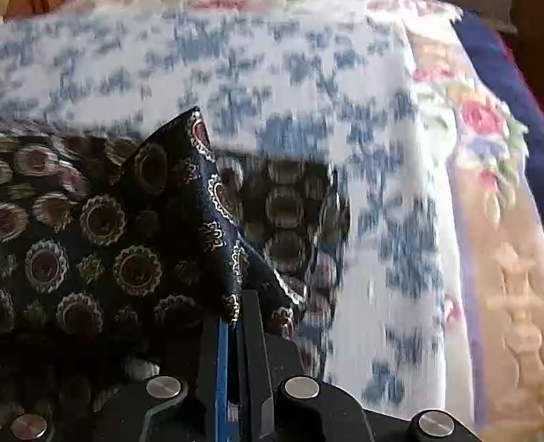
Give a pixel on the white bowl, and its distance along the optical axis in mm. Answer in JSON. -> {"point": null, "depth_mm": null}
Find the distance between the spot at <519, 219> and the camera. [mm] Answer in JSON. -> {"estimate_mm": 552}
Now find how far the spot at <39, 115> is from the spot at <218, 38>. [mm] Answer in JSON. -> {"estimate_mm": 172}
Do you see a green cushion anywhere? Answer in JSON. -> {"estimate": false}
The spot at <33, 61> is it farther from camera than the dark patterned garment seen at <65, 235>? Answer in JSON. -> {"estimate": true}
